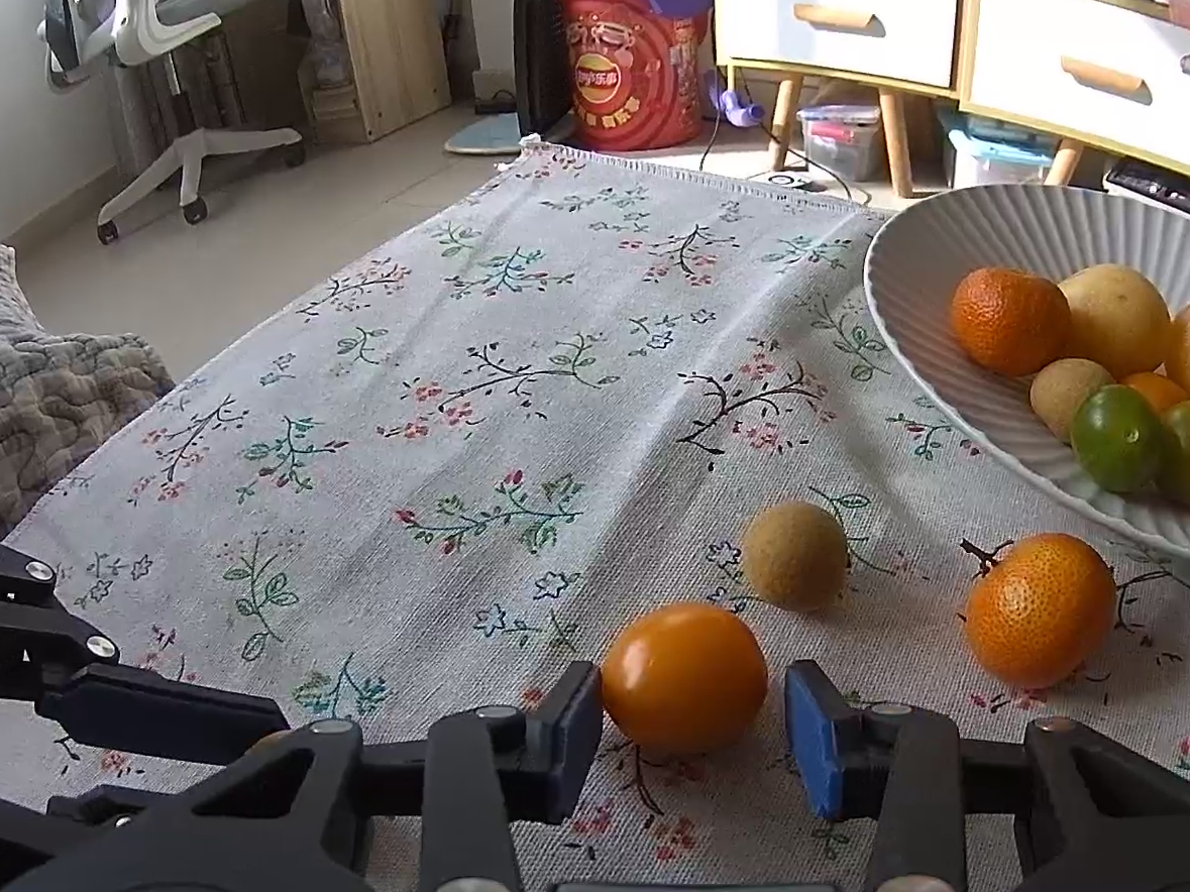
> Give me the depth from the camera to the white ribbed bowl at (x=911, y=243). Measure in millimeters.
246 millimeters.
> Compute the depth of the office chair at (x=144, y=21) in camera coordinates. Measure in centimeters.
92.3 centimeters.
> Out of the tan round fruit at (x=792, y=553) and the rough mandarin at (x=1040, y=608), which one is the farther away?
The tan round fruit.
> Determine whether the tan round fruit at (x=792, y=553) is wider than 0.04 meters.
No.
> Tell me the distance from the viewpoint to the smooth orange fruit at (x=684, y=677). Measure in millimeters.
147 millimeters.
